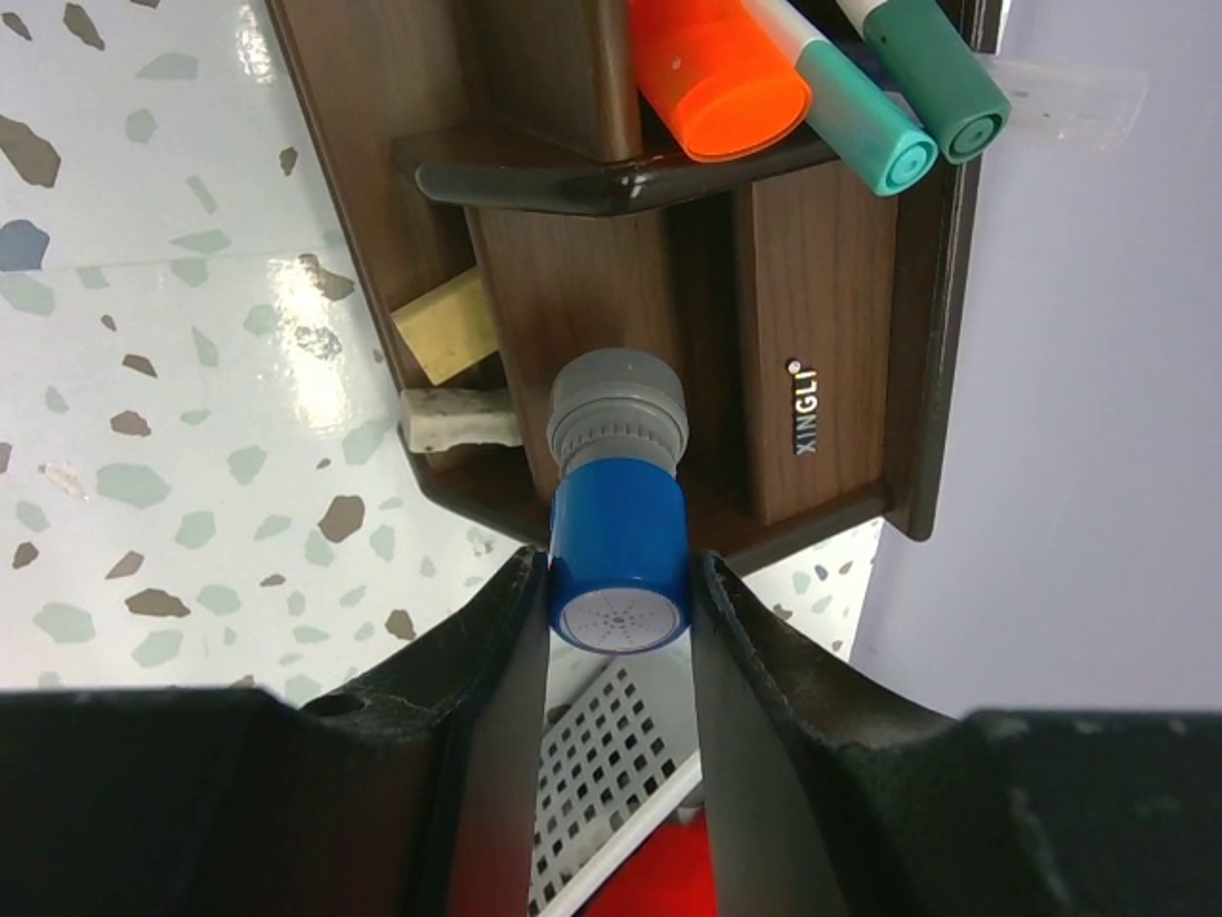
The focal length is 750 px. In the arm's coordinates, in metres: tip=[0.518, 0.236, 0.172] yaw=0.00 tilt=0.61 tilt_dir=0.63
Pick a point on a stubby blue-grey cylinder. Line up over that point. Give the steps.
Stubby blue-grey cylinder: at (617, 430)
Going straight down, the gripper lands at: (619, 560)
Gap right in the picture ≈ 0.007 m
Gap up in the picture ≈ 0.021 m
Picture right, in the arm's axes = (cos(yaw), sin(yaw)) = (cos(0.00), sin(0.00)) = (1.000, 0.000)
Picture up, in the arm's axes = (-sin(yaw), cos(yaw)) = (0.000, 1.000)
Move = gap right × picture right + gap up × picture up = 0.007 × (1.000, 0.000) + 0.021 × (0.000, 1.000) = (0.007, 0.021) m
Goal = tip + move = (0.518, 0.236) + (0.007, 0.021) = (0.525, 0.257) m
Distance to move = √(0.007² + 0.021²) = 0.022 m
Lined up already (within 0.02 m)? 0.022 ≥ 0.02, so no
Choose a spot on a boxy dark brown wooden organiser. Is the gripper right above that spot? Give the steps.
Boxy dark brown wooden organiser: at (493, 109)
Going straight down, the gripper lands at: (619, 560)
Gap right in the picture ≈ 0.017 m, ignoring height (the point only appears left of the landing spot because of the viewpoint)
Gap up in the picture ≈ 0.073 m
Picture right, in the arm's axes = (cos(yaw), sin(yaw)) = (cos(0.00), sin(0.00)) = (1.000, 0.000)
Picture up, in the arm's axes = (-sin(yaw), cos(yaw)) = (0.000, 1.000)
Move = gap right × picture right + gap up × picture up = 0.017 × (1.000, 0.000) + 0.073 × (0.000, 1.000) = (0.017, 0.073) m
Goal = tip + move = (0.518, 0.236) + (0.017, 0.073) = (0.535, 0.309) m
Distance to move = √(0.017² + 0.073²) = 0.075 m
Lined up (within 0.02 m)? 0.075 ≥ 0.02, so no
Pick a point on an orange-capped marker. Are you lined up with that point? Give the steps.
Orange-capped marker: at (728, 94)
Going straight down, the gripper lands at: (619, 560)
Gap right in the picture ≈ 0.027 m
Gap up in the picture ≈ 0.082 m
Picture right, in the arm's axes = (cos(yaw), sin(yaw)) = (cos(0.00), sin(0.00)) = (1.000, 0.000)
Picture up, in the arm's axes = (-sin(yaw), cos(yaw)) = (0.000, 1.000)
Move = gap right × picture right + gap up × picture up = 0.027 × (1.000, 0.000) + 0.082 × (0.000, 1.000) = (0.027, 0.082) m
Goal = tip + move = (0.518, 0.236) + (0.027, 0.082) = (0.545, 0.318) m
Distance to move = √(0.027² + 0.082²) = 0.086 m
Lined up (within 0.02 m)? 0.086 ≥ 0.02, so no
